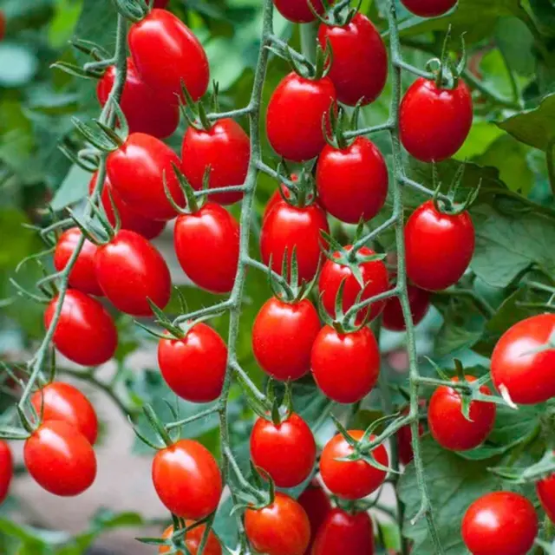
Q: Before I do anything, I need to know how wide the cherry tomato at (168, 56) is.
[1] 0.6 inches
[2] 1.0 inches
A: [2]
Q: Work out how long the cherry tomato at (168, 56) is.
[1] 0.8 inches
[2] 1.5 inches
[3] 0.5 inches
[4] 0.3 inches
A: [2]
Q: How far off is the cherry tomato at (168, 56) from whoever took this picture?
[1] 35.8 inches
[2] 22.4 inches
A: [2]
